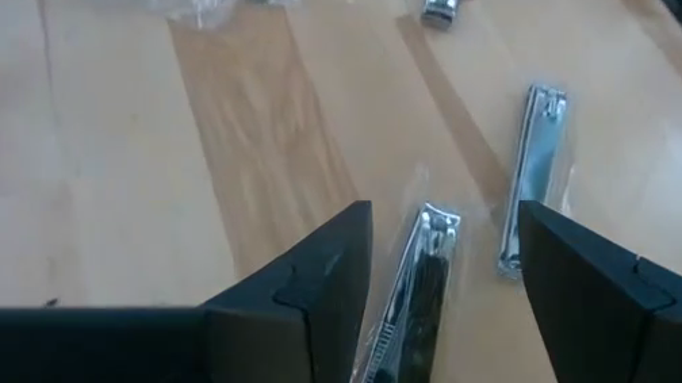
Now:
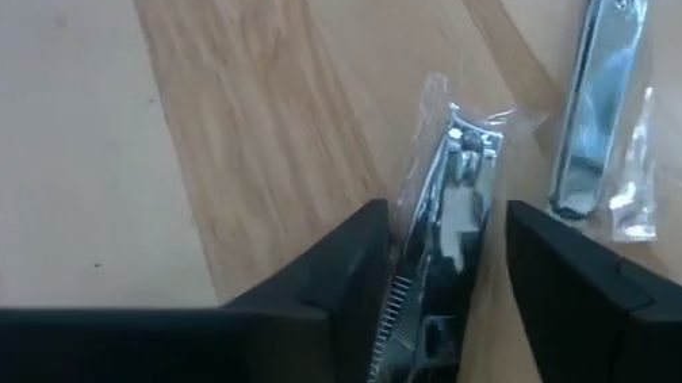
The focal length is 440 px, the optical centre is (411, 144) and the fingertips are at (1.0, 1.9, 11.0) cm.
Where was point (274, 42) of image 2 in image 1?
[295, 133]
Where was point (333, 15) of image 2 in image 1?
[339, 113]
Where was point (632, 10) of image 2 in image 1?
[555, 114]
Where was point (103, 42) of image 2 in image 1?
[167, 132]
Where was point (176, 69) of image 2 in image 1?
[221, 152]
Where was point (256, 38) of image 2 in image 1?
[282, 129]
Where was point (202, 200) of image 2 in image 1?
[241, 253]
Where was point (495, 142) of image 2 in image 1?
[455, 223]
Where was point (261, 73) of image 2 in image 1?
[286, 157]
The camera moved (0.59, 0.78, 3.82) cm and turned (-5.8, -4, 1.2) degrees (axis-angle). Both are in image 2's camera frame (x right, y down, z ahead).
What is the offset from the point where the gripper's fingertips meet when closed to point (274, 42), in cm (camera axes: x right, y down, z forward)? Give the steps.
Match in image 1: (295, 133)
Lens distortion: small
Corrected for the turn = (295, 133) rotated by (5.8, 4, -1.2) degrees = (326, 91)
Disparity in x = 326 - 274 = 52 px
Pixels from centre = 326 - 411 = -85 px
Depth = (focal length * move right - pixels from centre * move ahead) / disparity = (440 * 0.59 - (-85) * 3.82) / 52 = (259.6 - (-324.7)) / 52 = 584.3 / 52 = 11.2 cm
Right of the camera = (x - centre x) * depth / focal length = (274 - 411) * 11.2 / 440 = -3.5 cm
Down from the camera = (y - centre y) * depth / focal length = (42 - 144) * 11.2 / 440 = -2.6 cm
Offset = (right, down, depth) - fingertips = (-3.5, -2.6, 11.2) - (1.0, 1.9, 11.0) = (-4.5, -4.5, 0.2) cm
Is that point where the fingertips would close? no
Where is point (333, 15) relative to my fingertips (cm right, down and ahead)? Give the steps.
Match in image 1: (339, 113)
Lens distortion: small
Corrected for the turn = (339, 113) rotated by (5.8, 4, -1.2) degrees = (368, 69)
Disparity in y = 69 - 15 = 54 px
Pixels from centre = 69 - 144 = -75 px
Depth = (focal length * move down - pixels from centre * move ahead) / disparity = (440 * 0.78 - (-75) * 3.82) / 54 = (343.2 - (-286.5)) / 54 = 629.7 / 54 = 11.7 cm
Right of the camera = (x - centre x) * depth / focal length = (333 - 411) * 11.7 / 440 = -2.1 cm
Down from the camera = (y - centre y) * depth / focal length = (15 - 144) * 11.7 / 440 = -3.4 cm
Offset = (right, down, depth) - fingertips = (-2.1, -3.4, 11.7) - (1.0, 1.9, 11.0) = (-3.1, -5.3, 0.7) cm
Is that point where the fingertips would close? no
